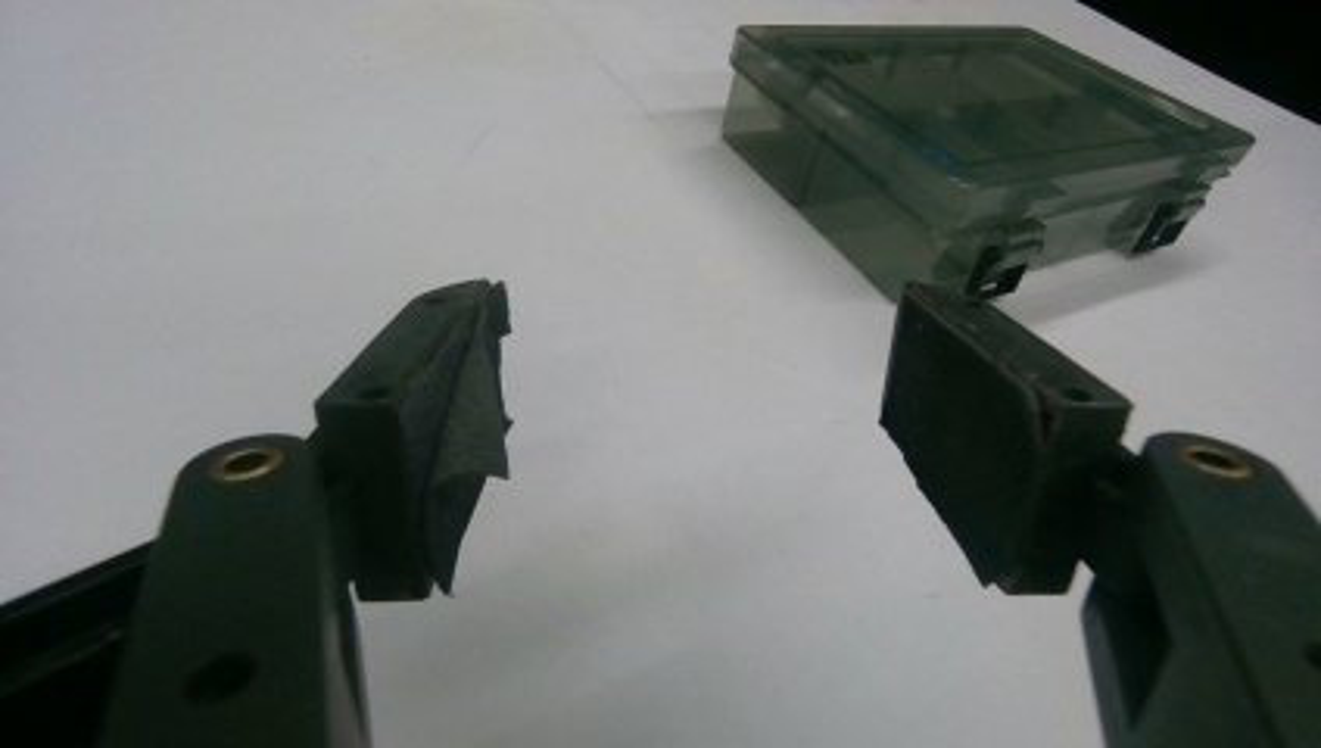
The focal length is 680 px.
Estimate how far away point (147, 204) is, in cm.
21.0
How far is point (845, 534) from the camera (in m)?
0.17
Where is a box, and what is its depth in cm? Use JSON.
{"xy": [973, 157], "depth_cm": 24.2}
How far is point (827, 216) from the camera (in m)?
0.27
